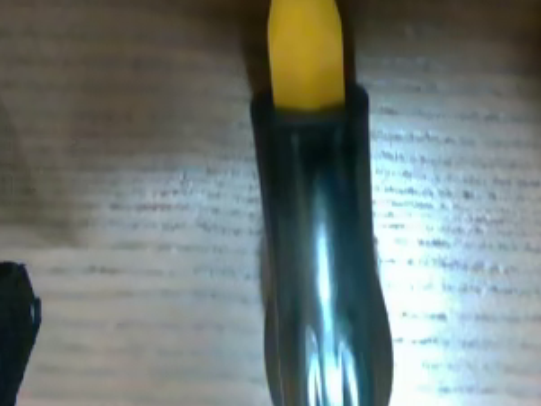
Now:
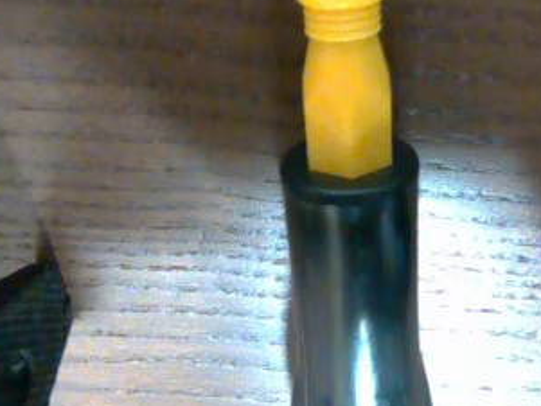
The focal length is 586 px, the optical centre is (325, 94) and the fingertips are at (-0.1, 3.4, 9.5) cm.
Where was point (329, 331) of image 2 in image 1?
[293, 253]
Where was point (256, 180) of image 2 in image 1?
[231, 125]
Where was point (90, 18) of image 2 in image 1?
out of view
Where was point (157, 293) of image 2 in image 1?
[143, 231]
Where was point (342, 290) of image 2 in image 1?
[303, 210]
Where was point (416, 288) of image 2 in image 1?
[370, 217]
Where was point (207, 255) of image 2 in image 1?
[188, 195]
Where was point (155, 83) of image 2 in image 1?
[140, 38]
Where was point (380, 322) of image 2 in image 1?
[336, 240]
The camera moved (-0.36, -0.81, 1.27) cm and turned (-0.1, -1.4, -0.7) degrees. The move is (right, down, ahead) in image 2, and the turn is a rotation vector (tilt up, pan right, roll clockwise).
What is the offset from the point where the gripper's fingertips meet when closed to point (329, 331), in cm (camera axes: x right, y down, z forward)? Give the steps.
In image 1: (293, 253)
Lens distortion: small
Corrected for the turn = (293, 253) rotated by (0.1, 1.4, 0.7) degrees = (305, 251)
Disparity in y = 251 - 331 = -80 px
Pixels from centre = 251 - 94 = 157 px
Depth = (focal length * move down - pixels from centre * move ahead) / disparity = (586 * (-0.81) - 157 * 1.27) / (-80) = (-474.66 - 199.39) / (-80) = -674.05 / (-80) = 8.4 cm
Right of the camera = (x - centre x) * depth / focal length = (329 - 325) * 8.4 / 586 = 0.1 cm
Down from the camera = (y - centre y) * depth / focal length = (331 - 94) * 8.4 / 586 = 3.4 cm
Offset = (right, down, depth) - fingertips = (0.1, 3.4, 8.4) - (-0.1, 3.4, 9.5) = (0.2, 0.0, -1.1) cm
Between the fingers? yes
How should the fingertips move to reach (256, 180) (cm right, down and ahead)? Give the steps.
In image 1: (231, 125)
Lens distortion: small
Corrected for the turn = (231, 125) rotated by (0.1, 1.4, 0.7) degrees = (245, 123)
Disparity in y = 123 - 180 = -57 px
Pixels from centre = 123 - 94 = 29 px
Depth = (focal length * move down - pixels from centre * move ahead) / disparity = (586 * (-0.81) - 29 * 1.27) / (-57) = (-474.66 - 36.83) / (-57) = -511.49 / (-57) = 9.0 cm
Right of the camera = (x - centre x) * depth / focal length = (256 - 325) * 9.0 / 586 = -1.1 cm
Down from the camera = (y - centre y) * depth / focal length = (180 - 94) * 9.0 / 586 = 1.3 cm
Offset = (right, down, depth) - fingertips = (-1.1, 1.3, 9.0) - (-0.1, 3.4, 9.5) = (-1.0, -2.1, -0.5) cm
Between the fingers? no
